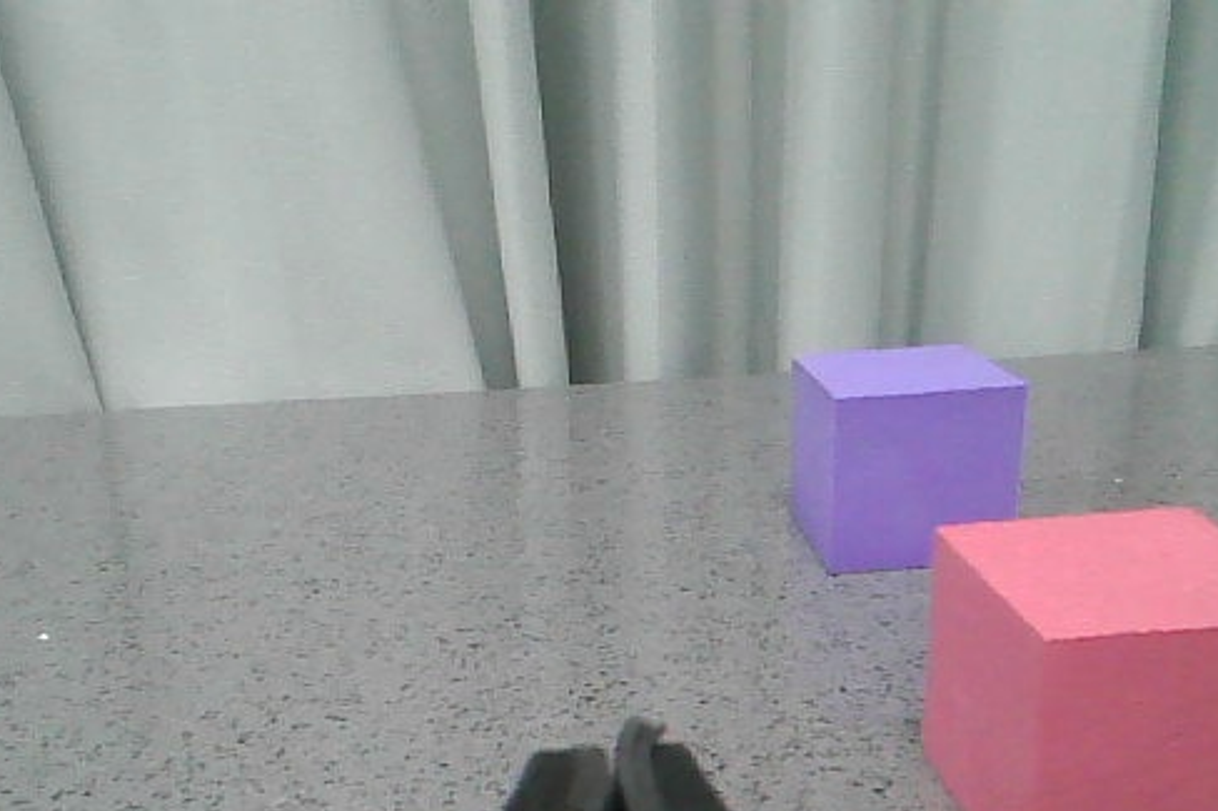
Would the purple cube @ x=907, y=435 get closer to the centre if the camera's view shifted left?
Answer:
No
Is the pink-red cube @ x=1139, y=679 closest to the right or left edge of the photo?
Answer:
Right
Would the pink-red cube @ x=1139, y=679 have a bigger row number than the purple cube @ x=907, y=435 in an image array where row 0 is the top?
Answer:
Yes
